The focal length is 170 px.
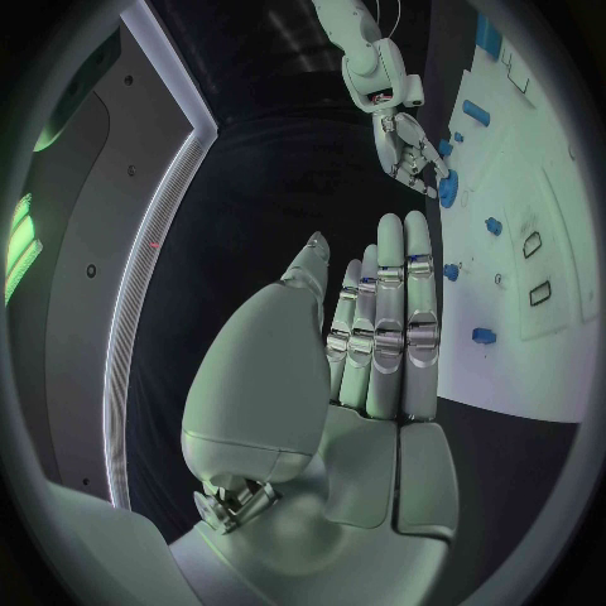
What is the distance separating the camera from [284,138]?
0.963 m

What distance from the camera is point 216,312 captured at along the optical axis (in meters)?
0.807

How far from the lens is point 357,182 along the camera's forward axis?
734 mm

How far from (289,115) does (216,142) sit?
0.826 meters

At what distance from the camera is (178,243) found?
1045mm

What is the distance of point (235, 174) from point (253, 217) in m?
0.435

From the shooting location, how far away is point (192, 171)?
1.206 meters

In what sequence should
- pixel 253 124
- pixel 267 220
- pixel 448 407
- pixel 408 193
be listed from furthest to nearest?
pixel 253 124, pixel 267 220, pixel 408 193, pixel 448 407

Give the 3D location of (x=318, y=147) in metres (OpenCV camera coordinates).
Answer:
(0.071, -0.746, 0.856)

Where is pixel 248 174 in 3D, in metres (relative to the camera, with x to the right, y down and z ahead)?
(-0.389, -0.682, 0.971)

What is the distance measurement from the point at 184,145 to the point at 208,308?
1378 mm

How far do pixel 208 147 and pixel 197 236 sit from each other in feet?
3.261

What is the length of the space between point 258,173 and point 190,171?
0.880 metres

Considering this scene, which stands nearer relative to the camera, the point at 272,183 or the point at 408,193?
the point at 408,193

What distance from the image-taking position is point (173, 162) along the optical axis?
41.10 inches

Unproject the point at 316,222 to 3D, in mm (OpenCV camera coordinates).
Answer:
(43, -295, 747)

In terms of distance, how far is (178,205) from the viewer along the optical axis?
3.819ft

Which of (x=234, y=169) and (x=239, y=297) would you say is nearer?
(x=239, y=297)

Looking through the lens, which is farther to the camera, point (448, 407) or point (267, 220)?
point (267, 220)

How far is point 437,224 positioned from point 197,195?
5.057 ft

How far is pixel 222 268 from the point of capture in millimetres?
853

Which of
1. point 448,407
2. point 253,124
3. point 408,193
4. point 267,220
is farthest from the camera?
point 253,124

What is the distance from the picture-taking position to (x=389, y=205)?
66.6 centimetres
